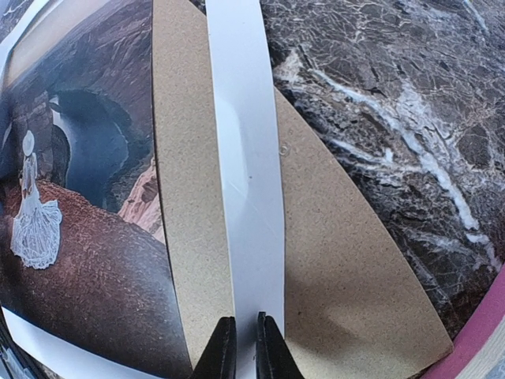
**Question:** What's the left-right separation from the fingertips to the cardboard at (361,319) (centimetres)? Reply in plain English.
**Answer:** It's 4.6 cm right.

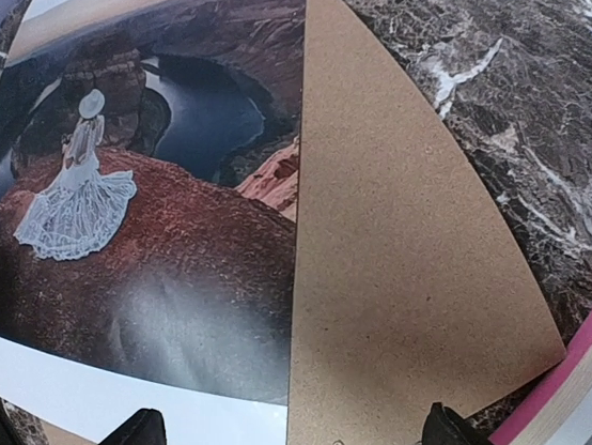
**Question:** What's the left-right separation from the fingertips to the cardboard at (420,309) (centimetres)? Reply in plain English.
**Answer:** It's 5.3 cm right.

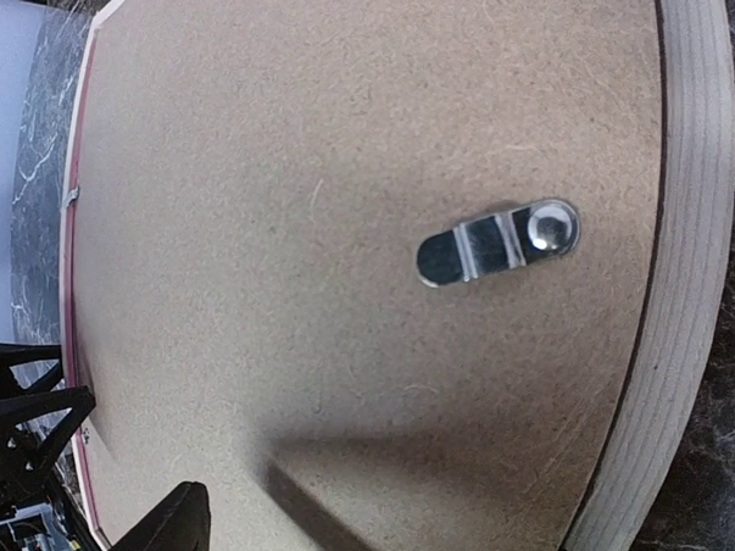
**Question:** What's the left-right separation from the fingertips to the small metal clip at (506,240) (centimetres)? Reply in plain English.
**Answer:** It's 3.3 cm right.

